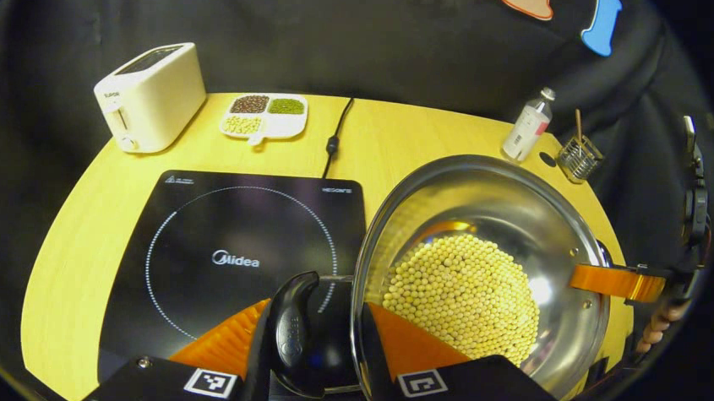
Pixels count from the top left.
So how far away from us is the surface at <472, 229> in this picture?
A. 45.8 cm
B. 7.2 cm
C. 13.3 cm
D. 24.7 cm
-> D. 24.7 cm
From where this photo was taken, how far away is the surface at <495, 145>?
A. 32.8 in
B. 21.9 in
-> B. 21.9 in
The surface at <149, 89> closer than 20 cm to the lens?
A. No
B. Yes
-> A. No
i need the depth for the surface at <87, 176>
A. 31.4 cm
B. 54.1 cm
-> A. 31.4 cm
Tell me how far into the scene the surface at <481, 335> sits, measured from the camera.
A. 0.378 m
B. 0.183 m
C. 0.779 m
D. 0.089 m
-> B. 0.183 m
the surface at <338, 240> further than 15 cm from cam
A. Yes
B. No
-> A. Yes
